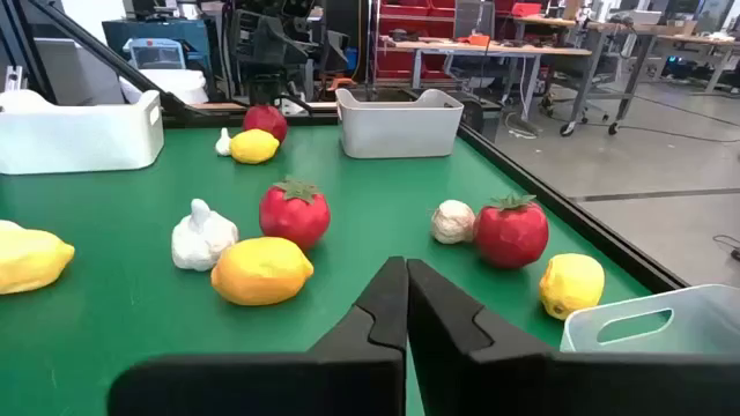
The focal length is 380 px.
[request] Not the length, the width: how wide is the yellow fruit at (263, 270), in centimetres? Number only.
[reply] 5.4
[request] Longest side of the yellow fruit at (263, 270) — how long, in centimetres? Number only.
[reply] 7.9
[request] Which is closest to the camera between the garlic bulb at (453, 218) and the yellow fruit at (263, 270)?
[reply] yellow fruit
